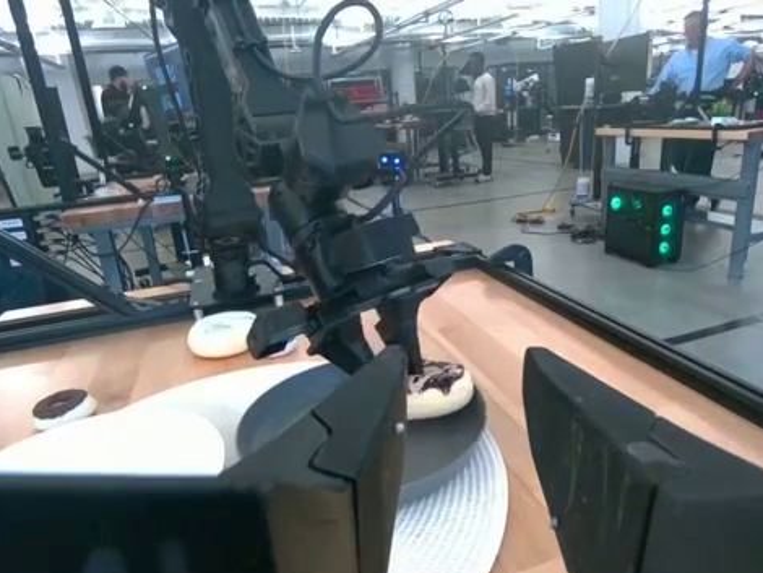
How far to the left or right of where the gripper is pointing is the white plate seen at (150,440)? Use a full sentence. The left/right displacement of the white plate seen at (150,440) relative to the tool tip is 20.7 cm to the left.
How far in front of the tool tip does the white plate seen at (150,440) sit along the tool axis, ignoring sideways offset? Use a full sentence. To be level with the white plate seen at (150,440), the gripper must still advance 23.3 cm.
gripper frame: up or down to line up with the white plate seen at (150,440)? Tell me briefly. Move down.
